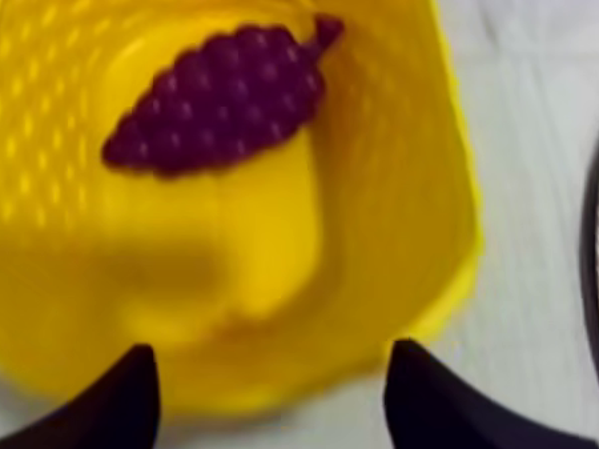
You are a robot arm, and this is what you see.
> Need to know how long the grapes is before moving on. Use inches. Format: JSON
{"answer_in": 5.0}
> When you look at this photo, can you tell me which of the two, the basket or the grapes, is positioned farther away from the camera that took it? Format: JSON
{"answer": "grapes"}
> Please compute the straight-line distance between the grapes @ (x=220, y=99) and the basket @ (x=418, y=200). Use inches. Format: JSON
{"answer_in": 4.0}
